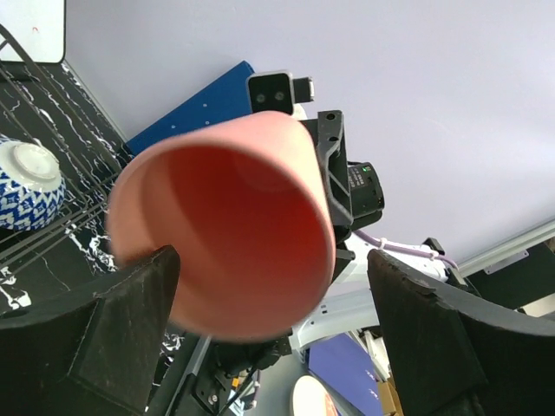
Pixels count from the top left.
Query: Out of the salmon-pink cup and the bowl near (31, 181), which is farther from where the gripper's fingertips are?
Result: The bowl.
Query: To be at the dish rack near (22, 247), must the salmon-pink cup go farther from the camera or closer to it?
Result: Farther.
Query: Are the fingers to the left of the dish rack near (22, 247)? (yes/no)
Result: No.
